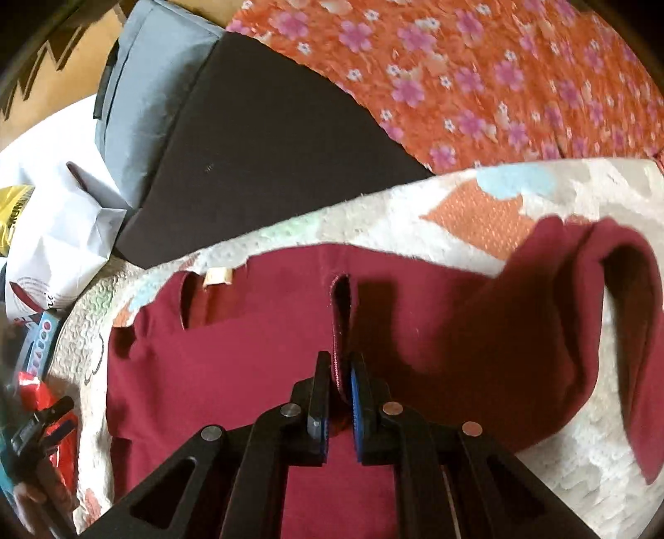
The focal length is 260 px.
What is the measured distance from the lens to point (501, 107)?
0.166 m

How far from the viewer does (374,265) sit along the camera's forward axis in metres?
0.186

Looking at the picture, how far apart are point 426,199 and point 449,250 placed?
7.5 centimetres

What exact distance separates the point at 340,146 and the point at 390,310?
0.186 meters

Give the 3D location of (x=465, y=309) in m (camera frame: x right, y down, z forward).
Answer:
(0.077, 0.009, 0.136)

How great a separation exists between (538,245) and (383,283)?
10.6 cm

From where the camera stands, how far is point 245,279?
24.7 cm

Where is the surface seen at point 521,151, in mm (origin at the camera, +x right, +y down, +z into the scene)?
(215, -162, 199)

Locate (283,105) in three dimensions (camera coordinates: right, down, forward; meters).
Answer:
(-0.051, -0.192, 0.206)

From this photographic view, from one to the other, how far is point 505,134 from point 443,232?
0.508 ft

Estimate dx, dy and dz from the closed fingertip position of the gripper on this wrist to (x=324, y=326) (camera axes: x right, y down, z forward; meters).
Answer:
(-0.007, -0.014, 0.050)

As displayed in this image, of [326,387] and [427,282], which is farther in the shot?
[427,282]

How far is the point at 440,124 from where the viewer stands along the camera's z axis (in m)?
0.203

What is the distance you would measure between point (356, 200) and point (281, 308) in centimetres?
15.2

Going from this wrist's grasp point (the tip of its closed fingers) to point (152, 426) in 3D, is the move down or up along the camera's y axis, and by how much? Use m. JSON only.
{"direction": "down", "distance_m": 0.090}

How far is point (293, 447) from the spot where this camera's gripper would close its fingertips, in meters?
0.065

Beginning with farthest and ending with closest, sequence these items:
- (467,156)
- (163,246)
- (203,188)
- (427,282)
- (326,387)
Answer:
(163,246), (203,188), (467,156), (427,282), (326,387)

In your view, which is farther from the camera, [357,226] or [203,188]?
[203,188]

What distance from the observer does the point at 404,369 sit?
138mm

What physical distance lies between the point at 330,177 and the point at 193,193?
201mm

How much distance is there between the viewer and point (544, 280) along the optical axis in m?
0.106

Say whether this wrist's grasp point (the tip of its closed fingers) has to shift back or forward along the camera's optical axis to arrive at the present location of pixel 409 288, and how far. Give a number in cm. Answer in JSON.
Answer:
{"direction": "forward", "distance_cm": 3.5}

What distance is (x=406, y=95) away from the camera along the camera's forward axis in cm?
18.4

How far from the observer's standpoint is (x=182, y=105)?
21.0cm

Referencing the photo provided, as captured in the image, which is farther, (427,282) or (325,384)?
(427,282)

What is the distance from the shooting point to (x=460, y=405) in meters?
0.116

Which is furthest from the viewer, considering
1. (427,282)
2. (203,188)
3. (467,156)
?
(203,188)
